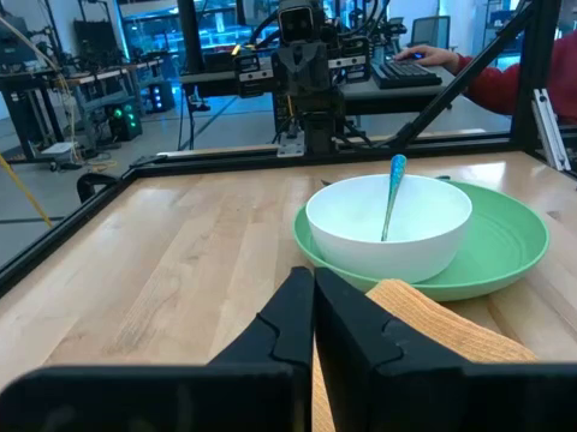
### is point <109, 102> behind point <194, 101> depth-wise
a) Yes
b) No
a

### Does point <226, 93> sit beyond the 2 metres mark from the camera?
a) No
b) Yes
a

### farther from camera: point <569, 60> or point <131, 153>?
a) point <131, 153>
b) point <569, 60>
a

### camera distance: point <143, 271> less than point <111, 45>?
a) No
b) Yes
b

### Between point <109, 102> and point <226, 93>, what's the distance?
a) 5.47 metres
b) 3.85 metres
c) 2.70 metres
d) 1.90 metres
b

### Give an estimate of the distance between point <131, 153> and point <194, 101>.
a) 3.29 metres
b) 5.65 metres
a

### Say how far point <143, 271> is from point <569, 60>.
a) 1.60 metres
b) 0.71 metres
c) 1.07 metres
c

